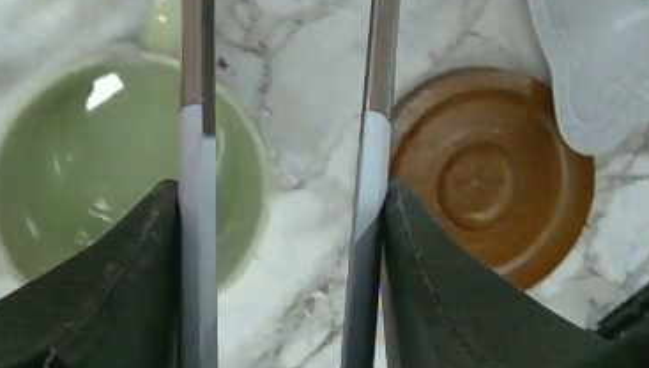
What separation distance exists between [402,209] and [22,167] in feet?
0.739

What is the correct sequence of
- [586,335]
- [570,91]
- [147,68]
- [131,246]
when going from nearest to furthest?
[586,335] < [131,246] < [147,68] < [570,91]

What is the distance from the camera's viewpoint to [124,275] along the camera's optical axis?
0.097 meters

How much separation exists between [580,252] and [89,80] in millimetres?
242

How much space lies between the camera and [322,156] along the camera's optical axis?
339 millimetres

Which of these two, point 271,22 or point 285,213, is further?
point 285,213

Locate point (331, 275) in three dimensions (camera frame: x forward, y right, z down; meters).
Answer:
(0.354, 0.003, 0.040)

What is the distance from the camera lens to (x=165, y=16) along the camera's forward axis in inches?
12.20

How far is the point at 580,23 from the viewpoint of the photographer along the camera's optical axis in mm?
340

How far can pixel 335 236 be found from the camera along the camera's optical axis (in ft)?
1.146

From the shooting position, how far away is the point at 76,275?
0.098 m

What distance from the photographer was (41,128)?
1.004 feet

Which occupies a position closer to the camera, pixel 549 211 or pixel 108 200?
pixel 108 200

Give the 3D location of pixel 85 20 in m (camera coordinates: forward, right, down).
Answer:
(0.304, -0.097, -0.066)

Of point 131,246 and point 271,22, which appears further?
point 271,22

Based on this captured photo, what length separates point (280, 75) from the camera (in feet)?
1.069

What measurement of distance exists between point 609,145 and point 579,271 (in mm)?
72

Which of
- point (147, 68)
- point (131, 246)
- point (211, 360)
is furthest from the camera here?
point (147, 68)

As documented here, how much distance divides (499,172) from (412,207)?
233mm

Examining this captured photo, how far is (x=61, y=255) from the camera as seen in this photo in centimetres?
31.9

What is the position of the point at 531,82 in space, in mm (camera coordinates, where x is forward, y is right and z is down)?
(341, 93, -46)

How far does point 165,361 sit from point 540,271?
28.1 cm

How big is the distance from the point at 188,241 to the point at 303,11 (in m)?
0.211
